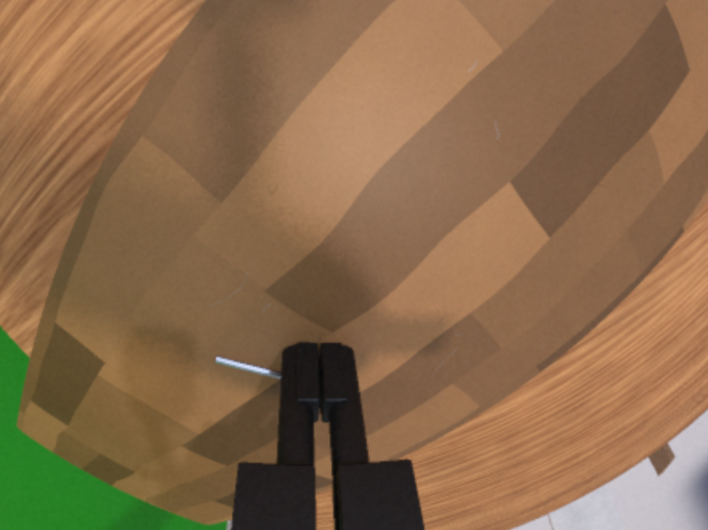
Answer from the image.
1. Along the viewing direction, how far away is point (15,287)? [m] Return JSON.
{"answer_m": 0.121}
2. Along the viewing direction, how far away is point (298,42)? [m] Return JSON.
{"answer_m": 0.088}
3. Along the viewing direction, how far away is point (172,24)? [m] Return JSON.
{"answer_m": 0.079}
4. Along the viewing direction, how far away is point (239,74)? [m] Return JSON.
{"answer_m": 0.091}
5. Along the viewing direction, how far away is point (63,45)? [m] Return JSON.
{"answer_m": 0.073}
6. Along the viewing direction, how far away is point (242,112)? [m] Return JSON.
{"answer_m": 0.097}
